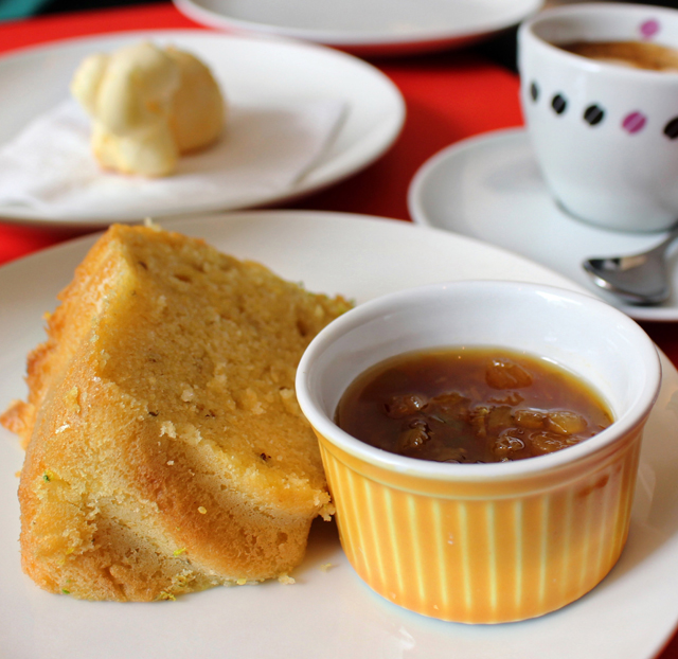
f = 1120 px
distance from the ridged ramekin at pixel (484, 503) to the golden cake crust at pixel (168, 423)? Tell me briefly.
Roughly 75 millimeters.
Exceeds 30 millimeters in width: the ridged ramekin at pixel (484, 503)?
yes
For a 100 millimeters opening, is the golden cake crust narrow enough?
yes
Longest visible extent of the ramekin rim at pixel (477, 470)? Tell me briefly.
I make the ramekin rim at pixel (477, 470) about 74 millimeters.
